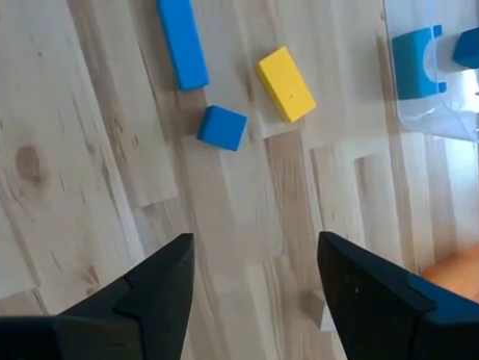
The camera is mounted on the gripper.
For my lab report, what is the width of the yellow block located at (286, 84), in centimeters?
Around 3.3 centimeters across.
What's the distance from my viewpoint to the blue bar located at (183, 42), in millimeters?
Its depth is about 268 millimeters.
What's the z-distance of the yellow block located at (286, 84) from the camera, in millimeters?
Maybe 296 millimeters.
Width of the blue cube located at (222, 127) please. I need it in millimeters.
Something like 36 millimeters.
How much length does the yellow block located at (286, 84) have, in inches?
Looks like 2.4 inches.
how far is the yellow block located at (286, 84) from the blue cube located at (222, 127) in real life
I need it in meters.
~0.072 meters
